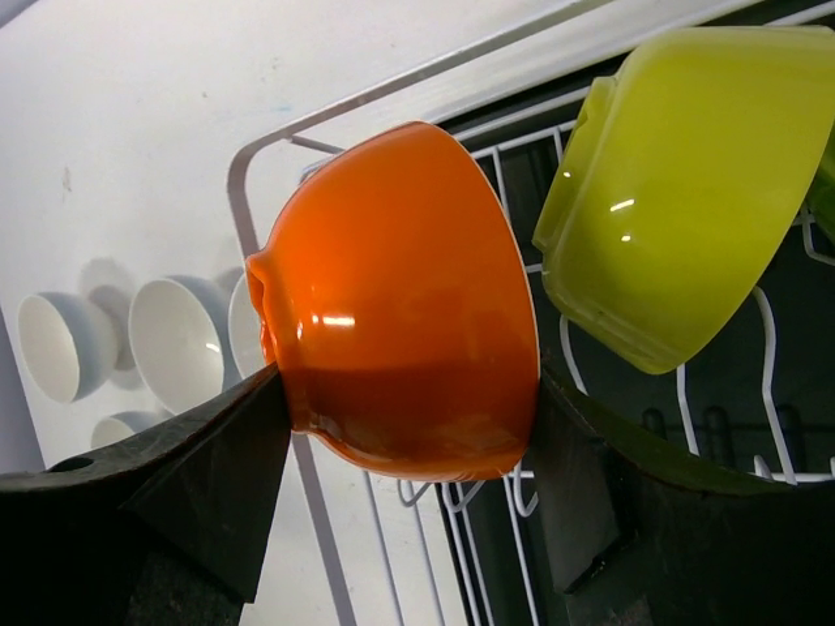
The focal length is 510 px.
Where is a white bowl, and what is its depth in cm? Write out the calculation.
Location: (68, 335)
Edges: (68, 294), (68, 402)
Size in pixels = 402 - 294 = 108 px
True size ≈ 11.1 cm
Depth = focal length * true size / size in pixels = 510 * 11.1 / 108 = 52.4 cm
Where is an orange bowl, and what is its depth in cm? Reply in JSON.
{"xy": [389, 290], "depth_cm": 11.9}
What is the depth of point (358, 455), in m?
0.135
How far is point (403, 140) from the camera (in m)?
0.138
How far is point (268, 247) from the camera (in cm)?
13.9
